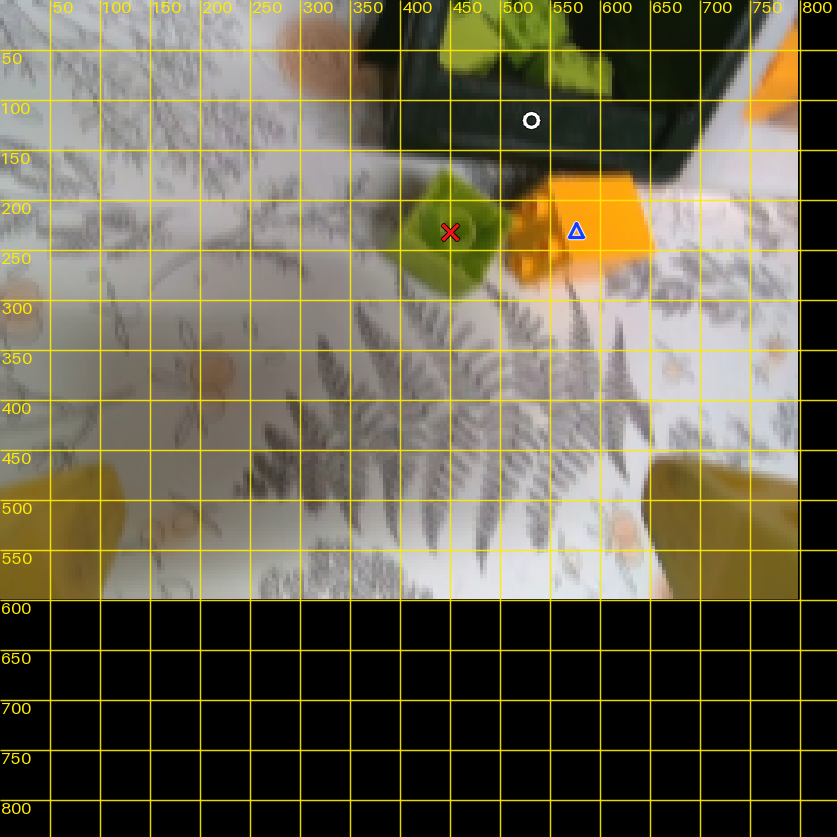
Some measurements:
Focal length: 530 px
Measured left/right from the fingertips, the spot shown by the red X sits 0.025 m right.
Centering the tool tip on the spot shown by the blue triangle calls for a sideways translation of 0.068 m right.
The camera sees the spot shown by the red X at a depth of 0.183 m.
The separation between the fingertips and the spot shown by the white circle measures 0.137 m.
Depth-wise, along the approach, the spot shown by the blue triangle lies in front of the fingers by 0.102 m.
